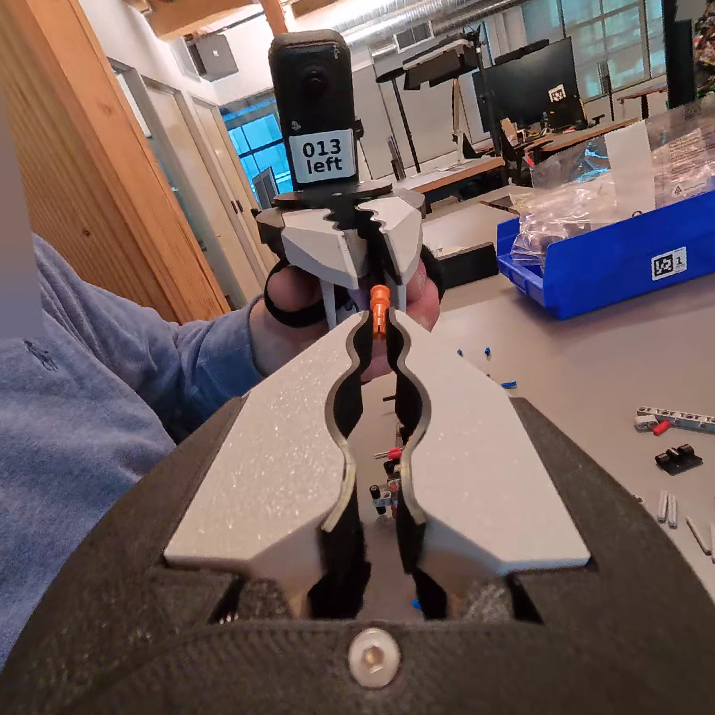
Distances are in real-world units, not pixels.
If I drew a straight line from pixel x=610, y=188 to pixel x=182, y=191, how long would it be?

450.8 cm

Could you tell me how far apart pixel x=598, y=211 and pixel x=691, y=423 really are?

29.6 cm

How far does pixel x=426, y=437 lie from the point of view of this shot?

8.4 cm

